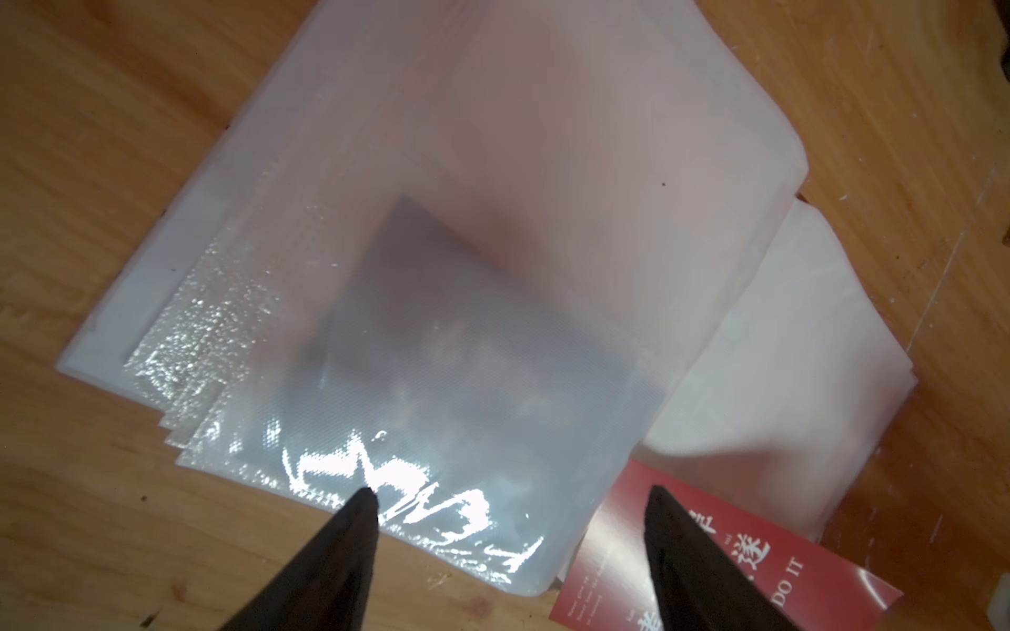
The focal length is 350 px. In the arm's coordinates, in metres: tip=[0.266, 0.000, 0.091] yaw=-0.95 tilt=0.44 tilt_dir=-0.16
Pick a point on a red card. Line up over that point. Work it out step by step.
Red card: at (822, 590)
Where the gripper would land: (458, 402)
Offset right in the image ≈ 0.175 m
Offset up in the image ≈ -0.097 m
Image right, in the arm's axes = (cos(yaw), sin(yaw)) = (cos(-0.95), sin(-0.95)) = (0.582, -0.813)
Image up, in the arm's axes = (-sin(yaw), cos(yaw)) = (0.813, 0.582)
Move = offset right × image right + offset up × image up = 0.175 × (0.582, -0.813) + (-0.097) × (0.813, 0.582) = (0.023, -0.199) m
New position = tip + move = (0.266, 0.000) + (0.023, -0.199) = (0.289, -0.199) m
Distance to move = √(0.023² + (-0.199)²) = 0.200 m
Lined up to begin with (within 0.02 m)? 0.200 ≥ 0.02, so no
